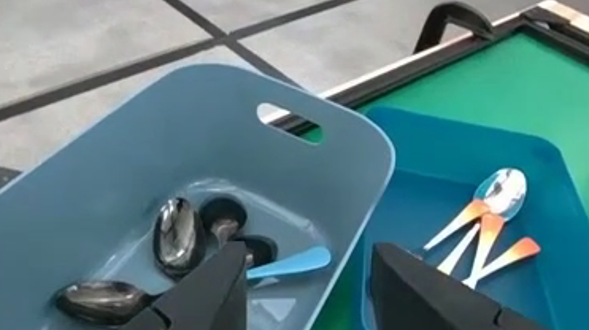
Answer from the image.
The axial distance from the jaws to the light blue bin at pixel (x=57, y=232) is 8.0 in.
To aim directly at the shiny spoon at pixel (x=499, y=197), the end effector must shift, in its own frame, down.
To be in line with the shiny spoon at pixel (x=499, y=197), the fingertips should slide 8.1 in to the right.
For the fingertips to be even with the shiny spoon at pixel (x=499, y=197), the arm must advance 13.3 in.
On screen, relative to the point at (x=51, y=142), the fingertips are lower.
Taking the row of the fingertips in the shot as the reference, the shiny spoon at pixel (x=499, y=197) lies above it.
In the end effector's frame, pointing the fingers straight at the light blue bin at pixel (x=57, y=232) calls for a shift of 5.6 in to the left and 3.6 in down.
